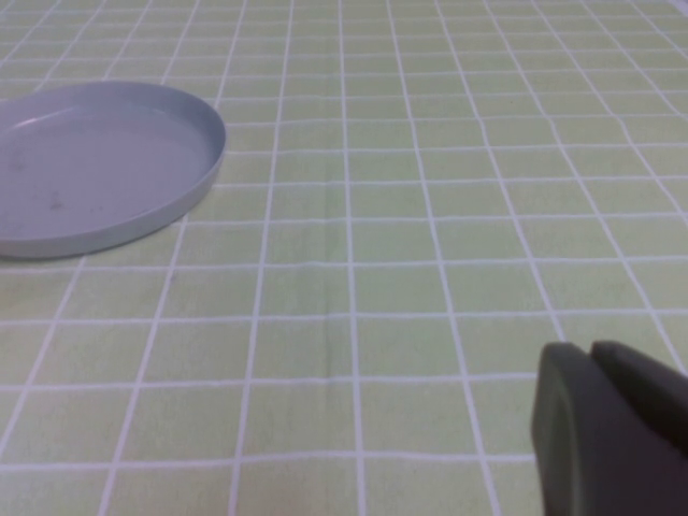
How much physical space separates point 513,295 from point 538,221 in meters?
0.073

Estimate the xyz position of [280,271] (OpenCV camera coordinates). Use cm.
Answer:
(-3.6, 0.0, 37.4)

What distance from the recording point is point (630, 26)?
66.2 cm

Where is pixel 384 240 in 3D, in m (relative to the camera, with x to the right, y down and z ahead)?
(0.026, -0.019, 0.396)

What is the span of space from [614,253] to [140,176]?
308mm

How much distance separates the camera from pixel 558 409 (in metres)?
0.106

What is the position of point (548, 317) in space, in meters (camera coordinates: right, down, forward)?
(0.109, 0.024, 0.345)

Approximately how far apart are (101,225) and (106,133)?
4.64 inches

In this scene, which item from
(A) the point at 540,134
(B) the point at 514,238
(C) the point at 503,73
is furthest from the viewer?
(C) the point at 503,73

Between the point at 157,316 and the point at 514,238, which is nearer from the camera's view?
the point at 157,316

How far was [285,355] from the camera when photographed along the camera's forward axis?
325mm

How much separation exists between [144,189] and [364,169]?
0.150m

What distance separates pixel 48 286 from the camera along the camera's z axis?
1.196 feet

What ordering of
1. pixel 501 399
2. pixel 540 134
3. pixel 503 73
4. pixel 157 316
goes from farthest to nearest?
pixel 503 73
pixel 540 134
pixel 157 316
pixel 501 399

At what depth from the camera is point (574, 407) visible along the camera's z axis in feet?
0.306

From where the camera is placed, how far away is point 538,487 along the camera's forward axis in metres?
0.269

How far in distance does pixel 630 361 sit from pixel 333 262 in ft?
0.915

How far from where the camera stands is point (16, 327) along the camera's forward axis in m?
0.341

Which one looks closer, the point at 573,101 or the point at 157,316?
the point at 157,316

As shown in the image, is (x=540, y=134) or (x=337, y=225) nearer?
(x=337, y=225)

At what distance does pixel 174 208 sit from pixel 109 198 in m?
0.056

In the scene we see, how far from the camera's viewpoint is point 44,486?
0.271 metres

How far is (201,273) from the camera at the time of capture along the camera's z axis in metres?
0.373
